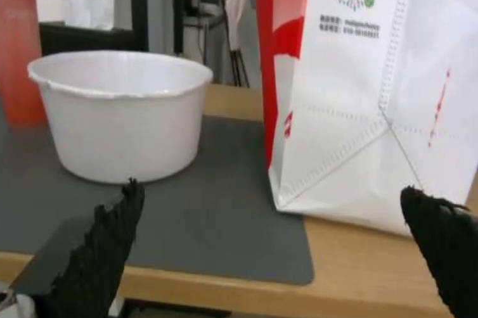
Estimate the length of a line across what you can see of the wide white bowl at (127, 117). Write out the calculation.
Actual size ≈ 18.6 cm
Opposite edges: (47, 117), (201, 117)
Size in the image = 201 - 47 = 154 px
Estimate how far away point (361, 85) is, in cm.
31.0
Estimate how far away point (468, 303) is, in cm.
8.8
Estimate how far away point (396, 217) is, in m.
0.34
